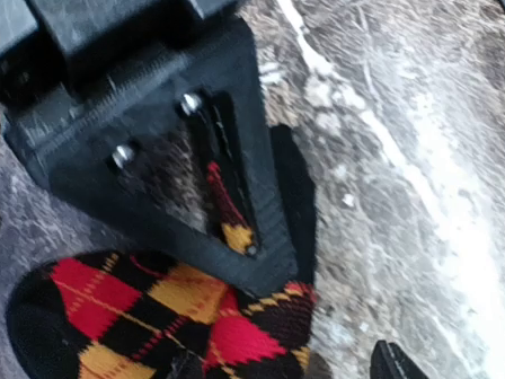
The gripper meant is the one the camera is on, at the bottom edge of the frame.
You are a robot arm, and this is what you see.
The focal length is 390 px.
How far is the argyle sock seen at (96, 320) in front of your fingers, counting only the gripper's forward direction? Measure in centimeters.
3.6

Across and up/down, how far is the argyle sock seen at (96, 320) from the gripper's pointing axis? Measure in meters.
0.077 to the left / 0.030 down

